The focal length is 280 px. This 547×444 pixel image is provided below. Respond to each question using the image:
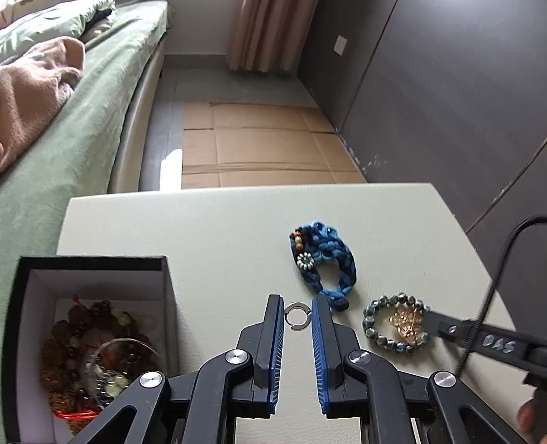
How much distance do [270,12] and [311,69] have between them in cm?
41.5

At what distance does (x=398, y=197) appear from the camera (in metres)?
0.311

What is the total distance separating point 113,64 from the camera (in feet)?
1.446

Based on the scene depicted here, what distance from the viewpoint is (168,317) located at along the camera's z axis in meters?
0.132

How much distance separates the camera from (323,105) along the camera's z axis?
1.326m

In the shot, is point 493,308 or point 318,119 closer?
point 493,308

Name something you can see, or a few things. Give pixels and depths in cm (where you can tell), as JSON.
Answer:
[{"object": "bed", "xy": [67, 97]}, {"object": "black open box", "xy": [90, 265], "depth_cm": 13.7}, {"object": "small silver ring", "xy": [296, 317]}, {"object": "pale table", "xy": [212, 233], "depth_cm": 23.2}, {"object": "grey-green bead bracelet", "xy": [398, 329]}, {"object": "blue braided bracelet", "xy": [324, 264]}]

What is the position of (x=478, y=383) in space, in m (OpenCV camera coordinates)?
(0.189, 0.151, 0.174)

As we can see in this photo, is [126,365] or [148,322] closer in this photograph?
[126,365]

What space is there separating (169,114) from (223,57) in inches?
24.29

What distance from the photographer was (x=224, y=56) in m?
1.432

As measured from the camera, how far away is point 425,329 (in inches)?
7.47

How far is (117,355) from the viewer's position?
13.9 centimetres

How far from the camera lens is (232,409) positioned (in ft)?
0.205

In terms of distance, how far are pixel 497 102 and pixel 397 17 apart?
1.738 feet

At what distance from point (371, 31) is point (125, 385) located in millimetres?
1238

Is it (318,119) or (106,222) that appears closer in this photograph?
(106,222)

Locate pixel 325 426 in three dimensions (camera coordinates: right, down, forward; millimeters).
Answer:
(33, 138, 149)
